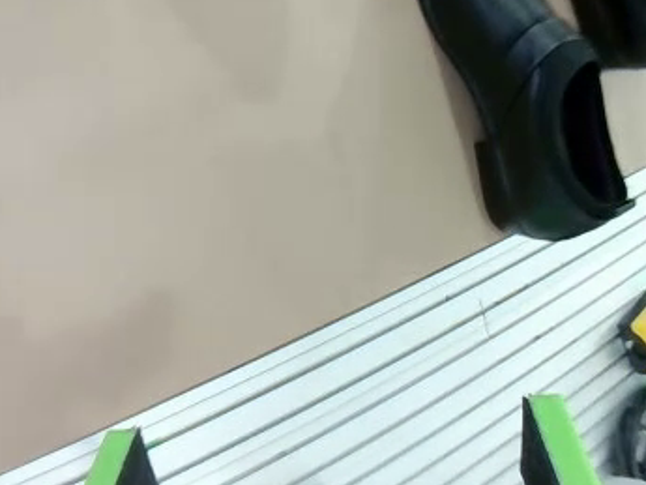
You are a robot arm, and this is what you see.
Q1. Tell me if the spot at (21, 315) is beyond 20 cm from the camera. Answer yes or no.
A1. Yes.

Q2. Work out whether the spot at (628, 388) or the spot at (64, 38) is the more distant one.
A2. The spot at (628, 388).

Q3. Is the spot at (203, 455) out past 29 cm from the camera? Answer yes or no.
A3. Yes.

